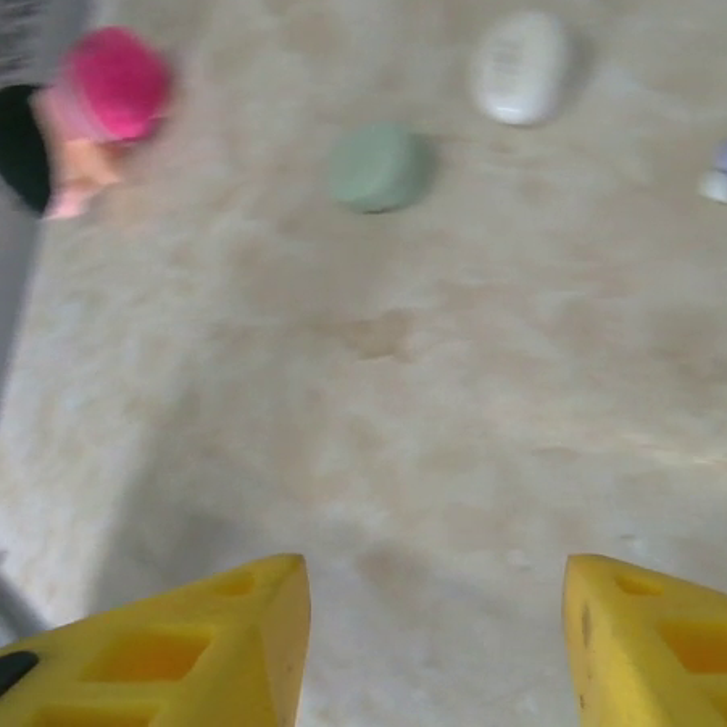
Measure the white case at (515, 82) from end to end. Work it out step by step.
Physical span ≈ 4.8 cm
Edges: (501, 121), (541, 12)
Span in pixels = sqrt((541 - 501)^2 + (121 - 12)^2) = 116 px
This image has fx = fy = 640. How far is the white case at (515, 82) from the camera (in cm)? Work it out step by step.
Depth = focal length * physical span / span in pixels = 640 * 4.8 / 116 = 26.5 cm
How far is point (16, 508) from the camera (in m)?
0.582
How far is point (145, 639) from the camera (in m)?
0.071
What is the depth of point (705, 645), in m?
0.072
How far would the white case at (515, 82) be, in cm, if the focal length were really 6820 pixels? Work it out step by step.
Depth = focal length * physical span / span in pixels = 6820 * 4.8 / 116 = 282.2 cm
